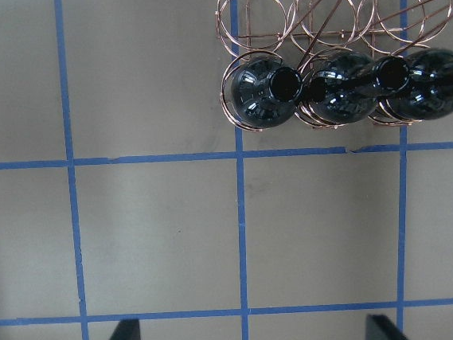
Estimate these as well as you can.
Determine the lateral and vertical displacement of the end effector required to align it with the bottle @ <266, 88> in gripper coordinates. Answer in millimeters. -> Right 21 mm, up 120 mm
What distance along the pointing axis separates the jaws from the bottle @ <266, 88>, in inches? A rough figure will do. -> About 5 in
